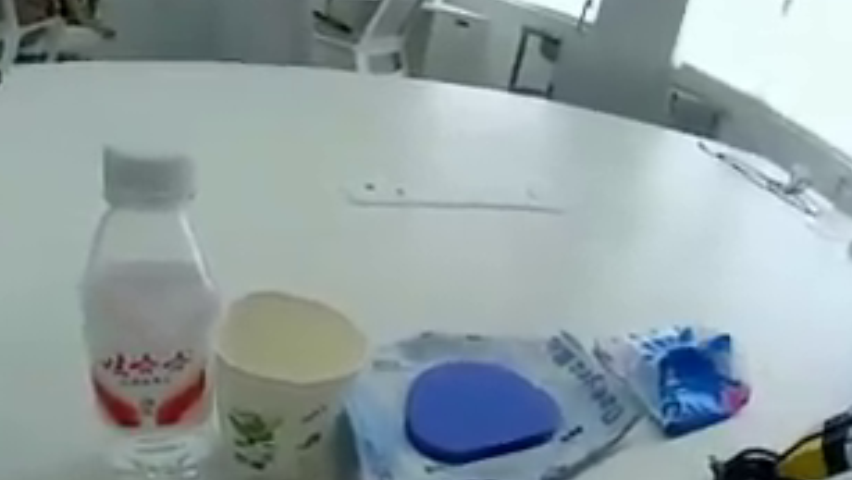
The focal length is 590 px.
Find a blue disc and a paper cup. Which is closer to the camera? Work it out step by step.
Blue disc: at (470, 409), depth ≈ 35.2 cm
Paper cup: at (290, 359), depth ≈ 27.7 cm
Comparison: 27.7 < 35.2
Answer: paper cup
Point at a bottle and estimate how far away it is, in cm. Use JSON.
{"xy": [148, 289], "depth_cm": 19.9}
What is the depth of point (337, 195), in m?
0.601
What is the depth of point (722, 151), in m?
1.478
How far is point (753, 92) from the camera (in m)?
2.138
